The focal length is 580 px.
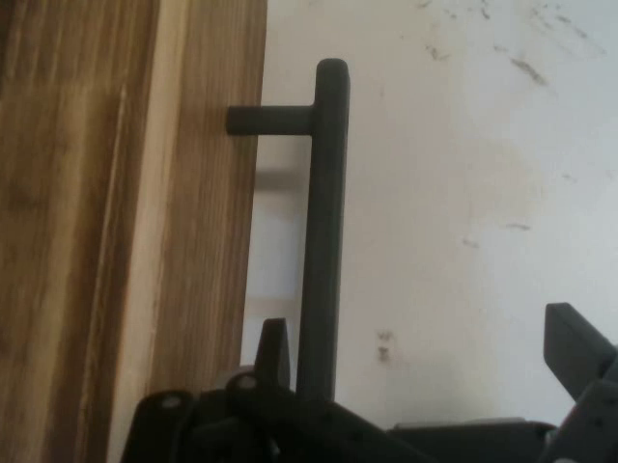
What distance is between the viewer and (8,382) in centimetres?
18.9

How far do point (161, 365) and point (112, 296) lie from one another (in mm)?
34

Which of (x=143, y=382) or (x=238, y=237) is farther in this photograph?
(x=238, y=237)

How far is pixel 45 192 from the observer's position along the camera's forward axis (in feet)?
0.658

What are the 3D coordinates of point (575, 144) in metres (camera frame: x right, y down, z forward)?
(0.138, -0.045, 0.307)

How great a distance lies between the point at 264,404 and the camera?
0.116 metres

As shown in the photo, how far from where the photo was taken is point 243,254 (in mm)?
314

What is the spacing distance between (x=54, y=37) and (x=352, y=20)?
18.3 centimetres

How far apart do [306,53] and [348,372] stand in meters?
0.185

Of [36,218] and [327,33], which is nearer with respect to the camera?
[36,218]

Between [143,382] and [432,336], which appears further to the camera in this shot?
[432,336]

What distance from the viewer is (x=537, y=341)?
0.954 ft

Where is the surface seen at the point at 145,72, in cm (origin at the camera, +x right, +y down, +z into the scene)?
(-5.9, -5.7, 21.0)

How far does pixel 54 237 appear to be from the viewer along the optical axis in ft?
0.645

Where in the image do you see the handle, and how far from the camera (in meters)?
[323, 240], 0.265 meters

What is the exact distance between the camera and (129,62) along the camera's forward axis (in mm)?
208

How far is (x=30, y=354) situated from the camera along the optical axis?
18.9 centimetres

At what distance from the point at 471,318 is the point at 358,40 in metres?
0.170
